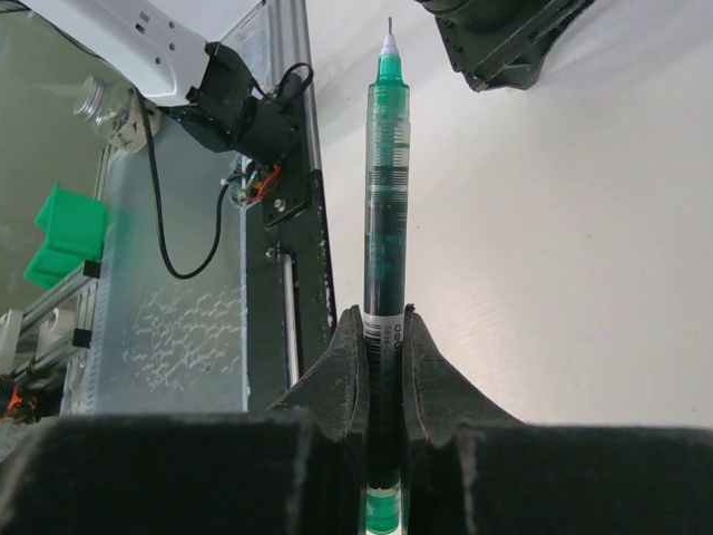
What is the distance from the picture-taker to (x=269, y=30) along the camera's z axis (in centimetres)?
69.3

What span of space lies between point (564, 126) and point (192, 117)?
0.336 meters

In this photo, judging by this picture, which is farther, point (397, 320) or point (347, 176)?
point (347, 176)

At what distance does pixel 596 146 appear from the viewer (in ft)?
1.069

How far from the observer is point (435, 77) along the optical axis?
1.485 feet

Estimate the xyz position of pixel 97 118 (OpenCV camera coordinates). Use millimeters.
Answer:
(-417, -241, 805)

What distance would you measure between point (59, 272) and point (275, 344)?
581mm

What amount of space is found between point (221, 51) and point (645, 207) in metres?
0.394

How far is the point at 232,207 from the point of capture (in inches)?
24.24

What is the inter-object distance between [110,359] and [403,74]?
22.40 inches

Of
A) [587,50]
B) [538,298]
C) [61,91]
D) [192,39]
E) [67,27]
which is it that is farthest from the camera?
[61,91]

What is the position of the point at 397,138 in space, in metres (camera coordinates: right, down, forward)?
(0.009, -0.028, 0.104)

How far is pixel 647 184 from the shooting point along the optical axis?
11.65 inches

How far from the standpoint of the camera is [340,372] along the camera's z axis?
95 mm

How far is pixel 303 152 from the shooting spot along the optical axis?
0.543 m

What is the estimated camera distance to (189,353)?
58.3 cm

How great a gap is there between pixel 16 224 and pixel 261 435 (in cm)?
250.2

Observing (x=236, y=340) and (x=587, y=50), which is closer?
(x=587, y=50)

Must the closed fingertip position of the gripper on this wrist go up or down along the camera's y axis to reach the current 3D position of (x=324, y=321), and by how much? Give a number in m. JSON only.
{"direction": "down", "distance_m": 0.034}

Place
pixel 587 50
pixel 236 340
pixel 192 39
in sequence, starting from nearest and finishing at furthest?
pixel 587 50
pixel 192 39
pixel 236 340

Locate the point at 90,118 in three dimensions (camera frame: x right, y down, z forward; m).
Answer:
(-0.428, -0.241, 0.806)

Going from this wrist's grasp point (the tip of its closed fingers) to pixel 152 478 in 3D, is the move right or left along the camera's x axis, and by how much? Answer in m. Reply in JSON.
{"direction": "left", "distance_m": 0.024}

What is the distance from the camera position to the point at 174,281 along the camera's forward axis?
2.160ft

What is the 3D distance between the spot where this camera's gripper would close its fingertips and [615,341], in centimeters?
20.3

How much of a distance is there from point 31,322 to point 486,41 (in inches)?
38.99

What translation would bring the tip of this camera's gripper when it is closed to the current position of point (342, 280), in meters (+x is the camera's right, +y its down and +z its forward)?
(-0.022, -0.005, 0.307)
